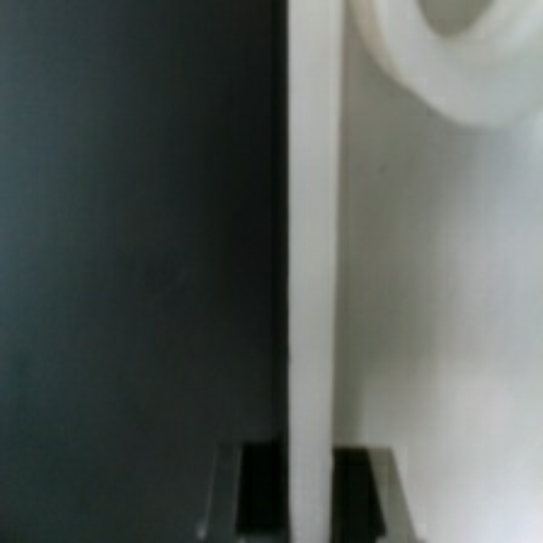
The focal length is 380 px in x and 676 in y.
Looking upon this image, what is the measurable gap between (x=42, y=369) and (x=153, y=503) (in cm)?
3.7

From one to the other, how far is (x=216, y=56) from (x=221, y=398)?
0.050 metres

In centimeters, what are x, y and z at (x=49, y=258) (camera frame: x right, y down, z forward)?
(-5.9, -0.1, 10.0)

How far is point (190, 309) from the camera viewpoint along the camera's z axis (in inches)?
3.92

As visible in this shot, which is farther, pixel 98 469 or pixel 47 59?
pixel 98 469

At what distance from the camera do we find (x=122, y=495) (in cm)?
11.2

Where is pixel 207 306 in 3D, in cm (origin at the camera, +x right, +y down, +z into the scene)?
(-1.8, 0.6, 9.9)

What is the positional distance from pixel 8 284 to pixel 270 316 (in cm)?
6.9

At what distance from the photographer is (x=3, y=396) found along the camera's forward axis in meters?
0.107

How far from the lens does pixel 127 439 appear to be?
0.356 feet

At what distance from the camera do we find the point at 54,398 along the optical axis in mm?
108

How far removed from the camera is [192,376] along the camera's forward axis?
10.3 cm

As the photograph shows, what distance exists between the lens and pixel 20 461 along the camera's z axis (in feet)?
0.364

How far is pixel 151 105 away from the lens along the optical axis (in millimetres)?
90

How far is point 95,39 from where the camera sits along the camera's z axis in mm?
88

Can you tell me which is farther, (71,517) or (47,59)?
(71,517)

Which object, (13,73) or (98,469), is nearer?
(13,73)

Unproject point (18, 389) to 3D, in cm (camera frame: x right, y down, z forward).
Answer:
(-7.2, 1.9, 10.7)

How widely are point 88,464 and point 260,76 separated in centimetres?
8.0

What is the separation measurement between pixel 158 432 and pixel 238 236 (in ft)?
0.132
